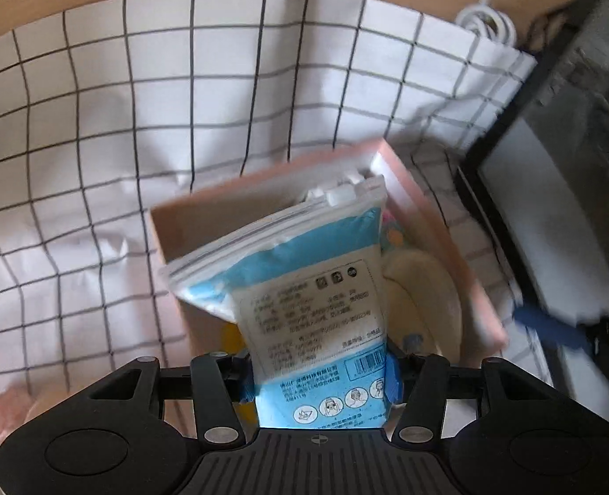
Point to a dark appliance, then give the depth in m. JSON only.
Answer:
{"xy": [582, 166], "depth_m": 0.189}

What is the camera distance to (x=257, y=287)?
4.57 inches

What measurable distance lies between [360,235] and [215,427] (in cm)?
9.0

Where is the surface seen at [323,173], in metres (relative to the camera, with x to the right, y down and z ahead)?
(0.015, -0.060, 0.266)

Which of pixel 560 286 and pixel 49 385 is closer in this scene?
pixel 49 385

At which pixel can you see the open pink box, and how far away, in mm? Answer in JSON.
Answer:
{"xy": [441, 237], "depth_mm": 235}

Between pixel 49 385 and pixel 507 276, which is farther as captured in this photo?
pixel 507 276

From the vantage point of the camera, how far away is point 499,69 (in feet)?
0.704

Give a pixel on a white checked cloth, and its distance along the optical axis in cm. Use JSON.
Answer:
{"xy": [96, 143], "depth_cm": 20.5}

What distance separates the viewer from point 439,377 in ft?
0.264

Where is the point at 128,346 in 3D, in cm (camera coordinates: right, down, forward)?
(-13.7, 7.5, 22.2)

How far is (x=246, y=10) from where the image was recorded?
17.5 centimetres

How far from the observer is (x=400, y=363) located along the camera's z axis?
106mm

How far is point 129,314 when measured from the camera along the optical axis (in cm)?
23.2

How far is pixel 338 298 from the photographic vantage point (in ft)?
0.383

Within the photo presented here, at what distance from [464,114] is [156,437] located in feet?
1.103

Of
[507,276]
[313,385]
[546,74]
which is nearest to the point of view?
[313,385]

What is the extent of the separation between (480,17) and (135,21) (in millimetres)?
254

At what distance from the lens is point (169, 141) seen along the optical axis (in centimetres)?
23.2
